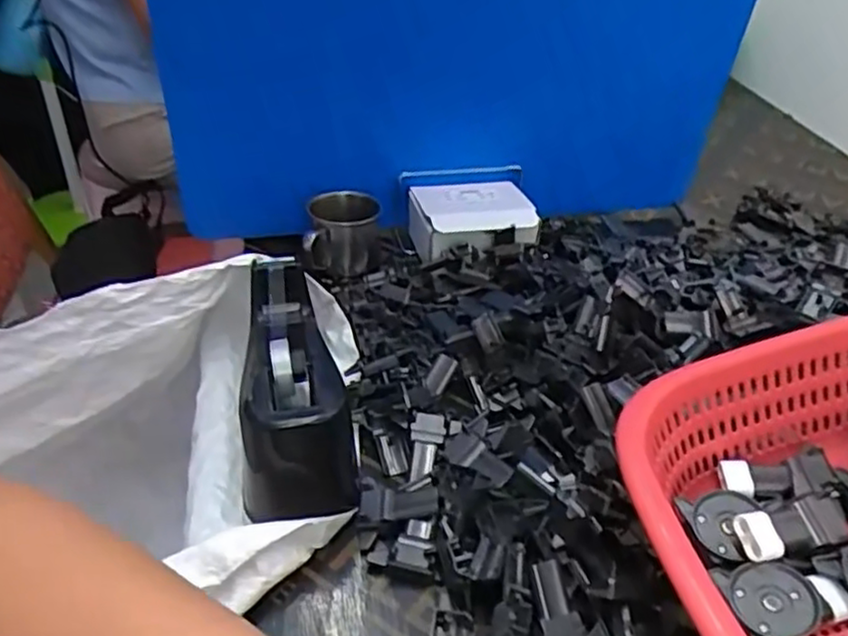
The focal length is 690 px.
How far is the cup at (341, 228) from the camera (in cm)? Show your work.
Edges: (341, 190), (341, 278)
Actual size ≈ 9.1 cm
Size in pixels = 278 - 190 = 88 px
Distance = focal length * actual size / size in pixels = 690 * 9.1 / 88 = 71.4 cm
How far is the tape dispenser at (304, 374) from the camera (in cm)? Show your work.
Edges: (290, 258), (302, 518)
Actual size ≈ 20.1 cm
Size in pixels = sqrt((302 - 290)^2 + (518 - 258)^2) = 260 px
Distance = focal length * actual size / size in pixels = 690 * 20.1 / 260 = 53.3 cm
